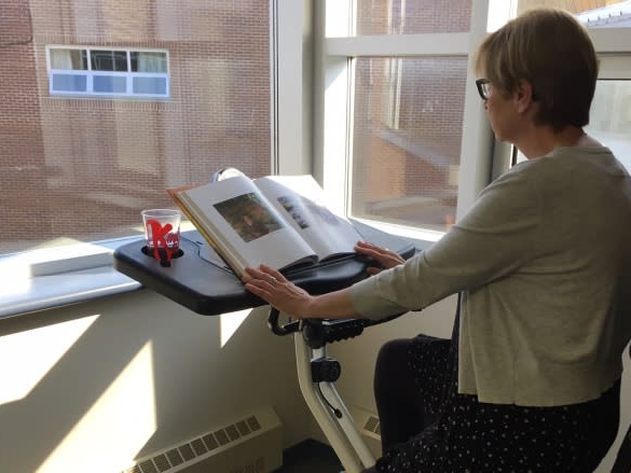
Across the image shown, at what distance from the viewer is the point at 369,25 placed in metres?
2.29

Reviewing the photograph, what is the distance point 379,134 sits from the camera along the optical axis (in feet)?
7.74

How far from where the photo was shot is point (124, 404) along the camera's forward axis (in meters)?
1.95

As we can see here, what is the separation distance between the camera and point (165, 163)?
6.91 ft

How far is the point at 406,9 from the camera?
84.4 inches

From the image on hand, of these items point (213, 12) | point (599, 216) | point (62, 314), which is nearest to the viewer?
point (599, 216)

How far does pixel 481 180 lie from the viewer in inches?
79.6

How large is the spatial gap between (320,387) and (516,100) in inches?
29.5

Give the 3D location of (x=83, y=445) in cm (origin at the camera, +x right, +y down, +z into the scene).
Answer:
(-66, 59, 189)

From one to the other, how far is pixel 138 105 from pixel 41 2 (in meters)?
0.38

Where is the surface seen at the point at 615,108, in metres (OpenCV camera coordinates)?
(0.85, -0.37, 1.81)

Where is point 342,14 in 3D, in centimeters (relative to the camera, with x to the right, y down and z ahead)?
(10, -79, 232)

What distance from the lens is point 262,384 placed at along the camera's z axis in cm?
230

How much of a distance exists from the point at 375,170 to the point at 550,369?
145 centimetres

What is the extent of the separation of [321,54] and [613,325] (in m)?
1.54

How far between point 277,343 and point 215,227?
3.74ft

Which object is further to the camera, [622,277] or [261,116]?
[261,116]

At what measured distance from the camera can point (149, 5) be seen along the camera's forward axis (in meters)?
1.97

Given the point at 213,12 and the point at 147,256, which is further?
the point at 213,12

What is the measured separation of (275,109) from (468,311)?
142 centimetres

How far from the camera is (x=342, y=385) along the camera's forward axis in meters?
2.40

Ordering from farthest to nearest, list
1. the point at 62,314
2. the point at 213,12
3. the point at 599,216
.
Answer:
the point at 213,12 → the point at 62,314 → the point at 599,216
